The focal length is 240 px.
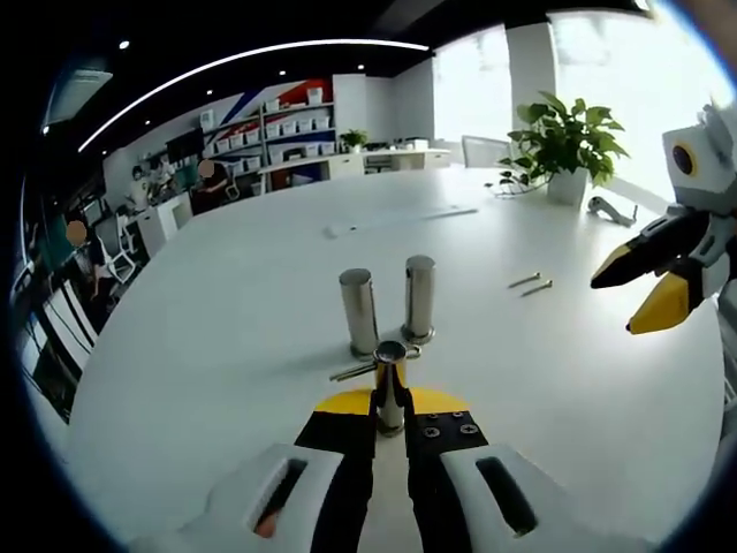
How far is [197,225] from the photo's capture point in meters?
0.564

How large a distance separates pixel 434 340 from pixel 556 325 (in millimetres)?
118

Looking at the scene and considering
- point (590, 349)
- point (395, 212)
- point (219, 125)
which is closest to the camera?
point (590, 349)

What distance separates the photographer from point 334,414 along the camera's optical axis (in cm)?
8.0

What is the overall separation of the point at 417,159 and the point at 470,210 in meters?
3.025

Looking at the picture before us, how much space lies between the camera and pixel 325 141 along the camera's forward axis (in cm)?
434.8

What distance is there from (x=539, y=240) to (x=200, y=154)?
5697 mm

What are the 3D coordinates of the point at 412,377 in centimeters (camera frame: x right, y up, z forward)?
(1.9, -6.4, 15.5)

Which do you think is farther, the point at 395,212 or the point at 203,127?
the point at 203,127

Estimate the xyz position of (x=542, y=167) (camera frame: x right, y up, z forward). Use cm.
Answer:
(44.3, 32.1, 52.4)

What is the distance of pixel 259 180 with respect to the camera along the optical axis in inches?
163.25

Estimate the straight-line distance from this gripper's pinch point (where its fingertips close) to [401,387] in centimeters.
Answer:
1.8

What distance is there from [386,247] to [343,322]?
149 mm

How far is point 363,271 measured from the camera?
0.147 meters

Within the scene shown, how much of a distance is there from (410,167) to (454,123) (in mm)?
1181

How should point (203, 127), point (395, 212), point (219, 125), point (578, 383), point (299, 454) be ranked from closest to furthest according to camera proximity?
point (299, 454) → point (578, 383) → point (395, 212) → point (203, 127) → point (219, 125)

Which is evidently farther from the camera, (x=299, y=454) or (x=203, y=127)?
(x=203, y=127)

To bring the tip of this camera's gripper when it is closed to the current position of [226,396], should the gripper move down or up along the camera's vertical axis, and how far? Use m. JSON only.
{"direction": "down", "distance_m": 0.025}

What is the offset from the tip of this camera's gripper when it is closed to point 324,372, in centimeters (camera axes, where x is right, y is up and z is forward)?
(-4.6, -0.5, 4.4)

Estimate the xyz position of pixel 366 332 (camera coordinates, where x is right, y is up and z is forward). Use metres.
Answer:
(-0.012, -0.033, 0.158)

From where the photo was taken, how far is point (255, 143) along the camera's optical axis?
12.554ft

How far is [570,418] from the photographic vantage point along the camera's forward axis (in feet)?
0.348

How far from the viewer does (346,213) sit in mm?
468

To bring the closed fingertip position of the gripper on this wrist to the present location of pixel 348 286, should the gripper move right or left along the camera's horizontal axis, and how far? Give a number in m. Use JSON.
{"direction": "left", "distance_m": 0.024}

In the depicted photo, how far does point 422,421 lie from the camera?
0.075 metres

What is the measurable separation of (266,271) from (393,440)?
25.4cm

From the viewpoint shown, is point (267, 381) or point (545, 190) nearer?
point (267, 381)
